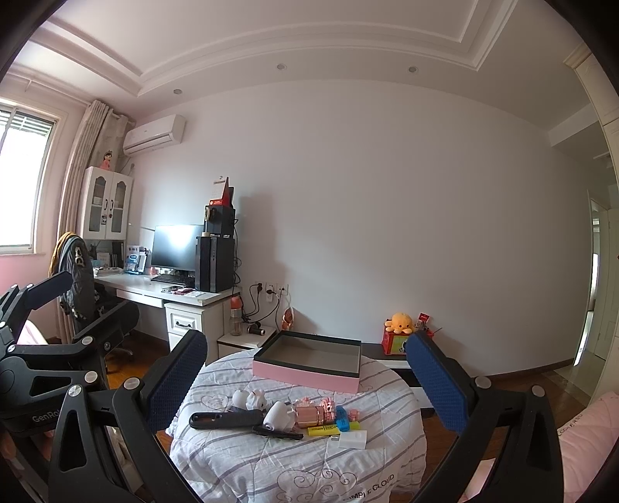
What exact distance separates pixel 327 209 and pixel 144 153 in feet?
7.026

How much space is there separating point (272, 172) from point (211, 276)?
91.8 centimetres

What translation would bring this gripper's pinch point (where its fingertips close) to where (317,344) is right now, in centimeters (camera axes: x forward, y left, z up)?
(65.8, -4.2, -23.6)

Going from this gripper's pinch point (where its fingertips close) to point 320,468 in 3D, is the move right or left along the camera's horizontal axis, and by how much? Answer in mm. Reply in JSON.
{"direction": "right", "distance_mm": 24}

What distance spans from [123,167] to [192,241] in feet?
5.402

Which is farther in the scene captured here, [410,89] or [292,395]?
[410,89]

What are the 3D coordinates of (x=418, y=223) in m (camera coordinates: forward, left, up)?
(1.590, -0.828, 0.304)

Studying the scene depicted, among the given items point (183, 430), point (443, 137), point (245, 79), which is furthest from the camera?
point (245, 79)

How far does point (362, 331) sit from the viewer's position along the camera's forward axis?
5.507ft

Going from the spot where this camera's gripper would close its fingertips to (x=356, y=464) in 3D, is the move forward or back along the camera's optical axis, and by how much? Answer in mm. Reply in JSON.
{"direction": "forward", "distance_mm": 159}

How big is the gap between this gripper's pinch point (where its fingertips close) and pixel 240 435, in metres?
0.373

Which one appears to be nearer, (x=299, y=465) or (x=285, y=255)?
(x=299, y=465)

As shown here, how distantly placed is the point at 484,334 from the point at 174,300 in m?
2.333

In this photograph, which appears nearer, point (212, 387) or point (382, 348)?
point (212, 387)

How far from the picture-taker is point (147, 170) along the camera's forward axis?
1996 mm

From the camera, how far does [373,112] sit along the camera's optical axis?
160.6cm

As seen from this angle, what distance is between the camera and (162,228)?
1.767 metres

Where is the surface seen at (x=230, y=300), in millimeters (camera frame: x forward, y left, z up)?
(1624, 527, -248)

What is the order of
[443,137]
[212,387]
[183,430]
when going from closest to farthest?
[183,430], [212,387], [443,137]

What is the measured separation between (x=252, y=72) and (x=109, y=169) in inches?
73.23

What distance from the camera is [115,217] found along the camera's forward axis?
1872 millimetres

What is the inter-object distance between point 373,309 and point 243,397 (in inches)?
54.49

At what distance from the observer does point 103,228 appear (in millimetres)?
1729

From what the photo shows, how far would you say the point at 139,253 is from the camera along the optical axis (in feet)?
6.473

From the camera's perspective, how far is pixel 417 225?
1591 millimetres

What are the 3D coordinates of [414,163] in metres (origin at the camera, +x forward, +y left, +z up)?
(1.573, -0.838, 0.781)

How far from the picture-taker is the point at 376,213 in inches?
64.60
